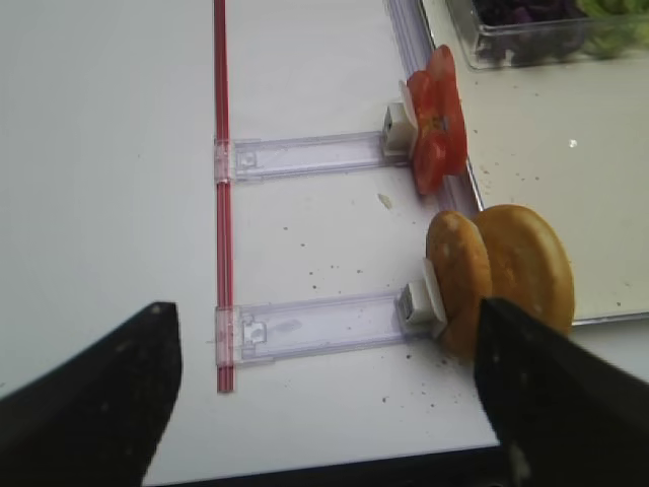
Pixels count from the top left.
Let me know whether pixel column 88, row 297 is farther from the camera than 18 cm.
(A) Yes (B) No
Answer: A
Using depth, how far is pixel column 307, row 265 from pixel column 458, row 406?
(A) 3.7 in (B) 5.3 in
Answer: B
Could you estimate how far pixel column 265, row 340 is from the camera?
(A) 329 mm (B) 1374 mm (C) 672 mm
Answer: A
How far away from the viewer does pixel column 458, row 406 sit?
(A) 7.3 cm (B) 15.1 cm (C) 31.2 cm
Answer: C
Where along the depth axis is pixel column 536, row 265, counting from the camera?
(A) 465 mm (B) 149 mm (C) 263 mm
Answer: C
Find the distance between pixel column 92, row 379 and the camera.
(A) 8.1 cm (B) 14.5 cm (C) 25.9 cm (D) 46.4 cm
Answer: A
